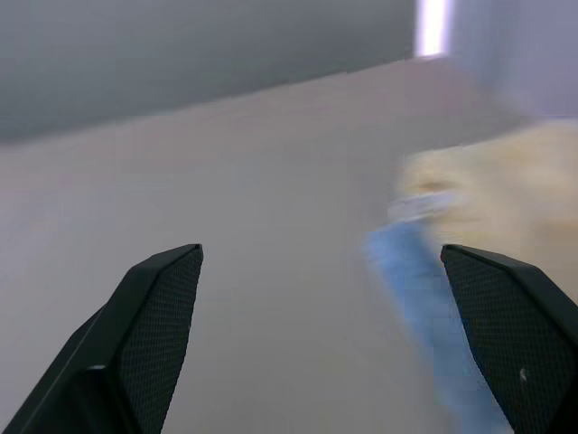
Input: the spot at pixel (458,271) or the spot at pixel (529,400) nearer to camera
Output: the spot at pixel (529,400)
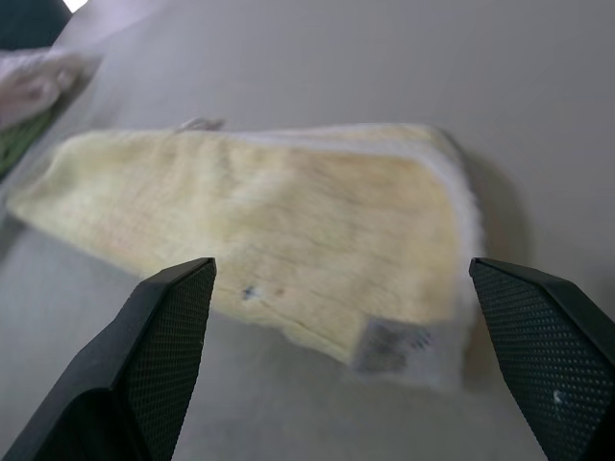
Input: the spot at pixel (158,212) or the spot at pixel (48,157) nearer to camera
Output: the spot at pixel (158,212)
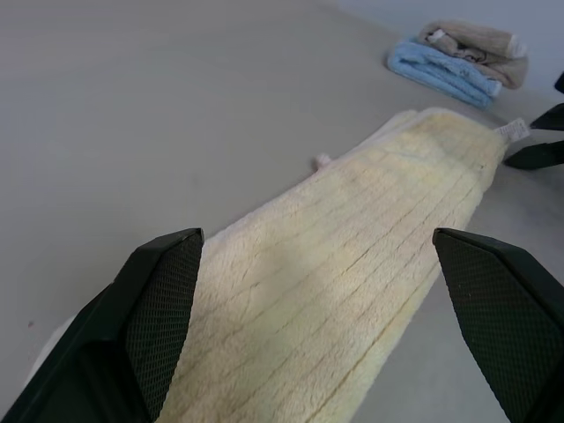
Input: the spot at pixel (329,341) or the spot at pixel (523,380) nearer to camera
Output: the spot at pixel (523,380)
